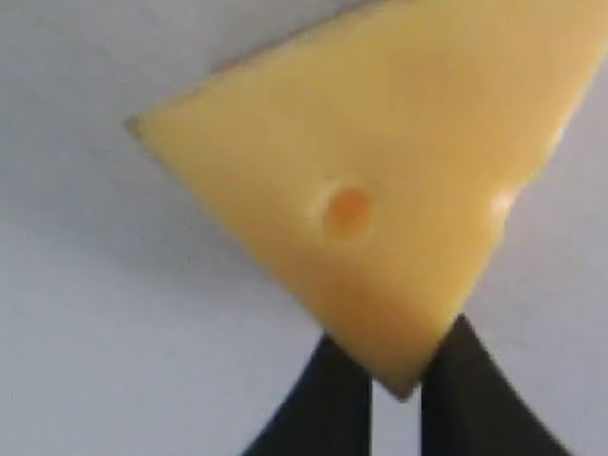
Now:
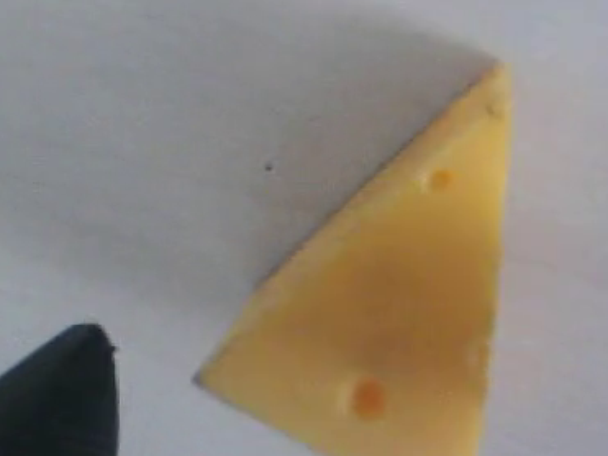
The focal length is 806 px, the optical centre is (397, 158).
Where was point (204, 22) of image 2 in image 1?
out of view
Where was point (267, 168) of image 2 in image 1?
out of view
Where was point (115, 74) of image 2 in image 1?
out of view
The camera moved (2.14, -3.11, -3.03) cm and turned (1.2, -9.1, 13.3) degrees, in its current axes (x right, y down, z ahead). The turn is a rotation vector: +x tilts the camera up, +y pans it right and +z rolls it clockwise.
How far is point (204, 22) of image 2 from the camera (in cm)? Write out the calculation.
In image 1: out of view, so can't triangulate
Depth ≈ 15.1 cm
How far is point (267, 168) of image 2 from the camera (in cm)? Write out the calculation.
In image 1: out of view, so can't triangulate
Depth ≈ 15.6 cm
